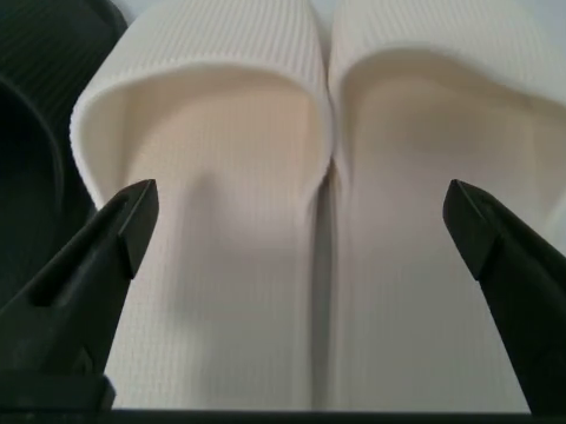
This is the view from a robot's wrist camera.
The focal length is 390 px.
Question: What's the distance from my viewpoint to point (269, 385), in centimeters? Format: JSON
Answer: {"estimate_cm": 14.8}

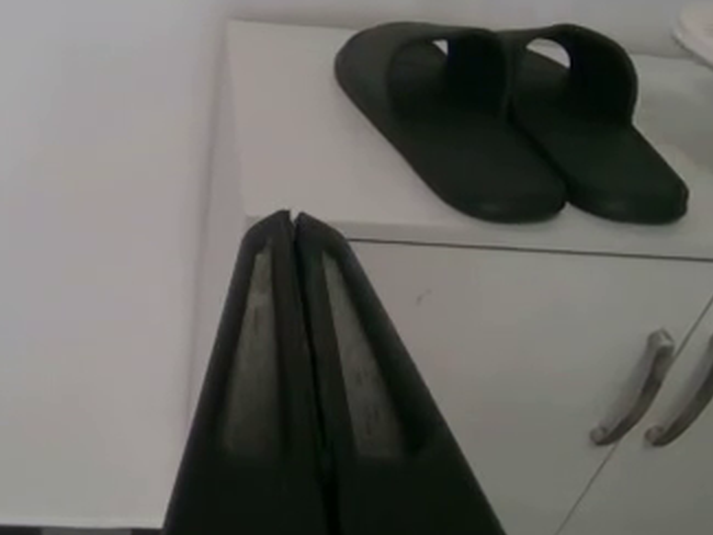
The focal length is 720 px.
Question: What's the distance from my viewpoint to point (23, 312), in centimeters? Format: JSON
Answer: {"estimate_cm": 62.3}

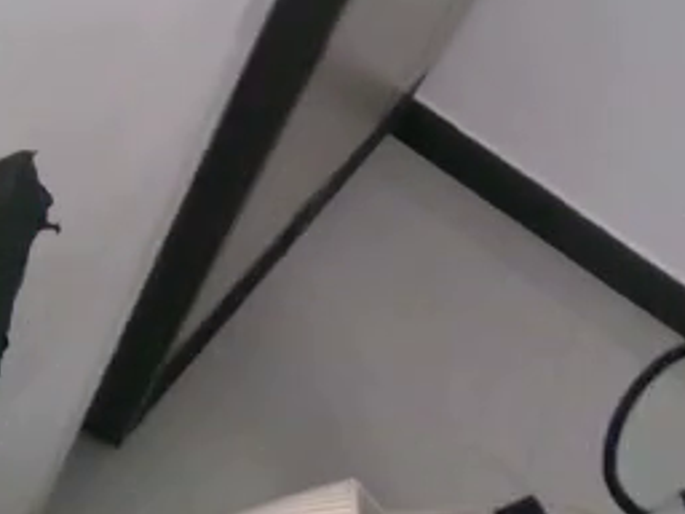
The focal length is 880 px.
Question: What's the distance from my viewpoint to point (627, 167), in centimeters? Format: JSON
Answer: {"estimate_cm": 117.3}

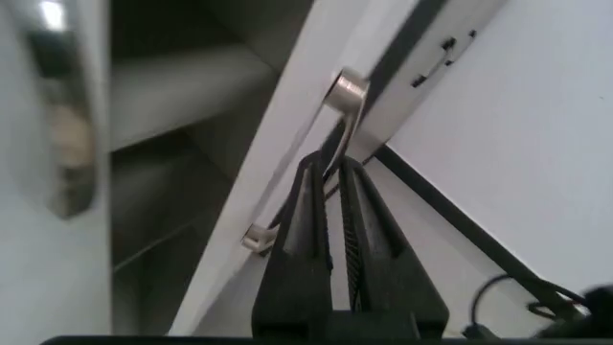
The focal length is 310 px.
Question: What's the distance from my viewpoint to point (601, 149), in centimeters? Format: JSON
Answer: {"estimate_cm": 69.6}

